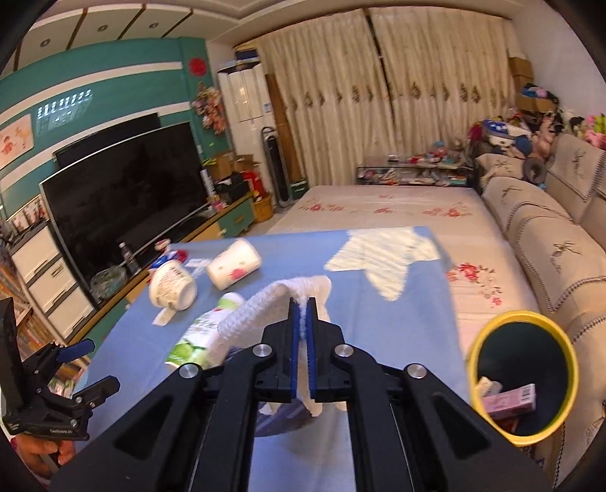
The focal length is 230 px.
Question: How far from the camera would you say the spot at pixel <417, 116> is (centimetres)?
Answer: ~207.6 centimetres.

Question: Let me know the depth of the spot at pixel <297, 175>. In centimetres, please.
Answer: ~278.3 centimetres.

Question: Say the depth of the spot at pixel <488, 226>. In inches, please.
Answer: ~48.6 inches.

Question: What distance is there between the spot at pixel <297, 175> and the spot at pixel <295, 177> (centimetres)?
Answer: ~6.0 centimetres.

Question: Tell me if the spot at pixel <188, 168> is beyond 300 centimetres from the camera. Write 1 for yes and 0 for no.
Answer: 0

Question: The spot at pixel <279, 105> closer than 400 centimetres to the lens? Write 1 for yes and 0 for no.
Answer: 1

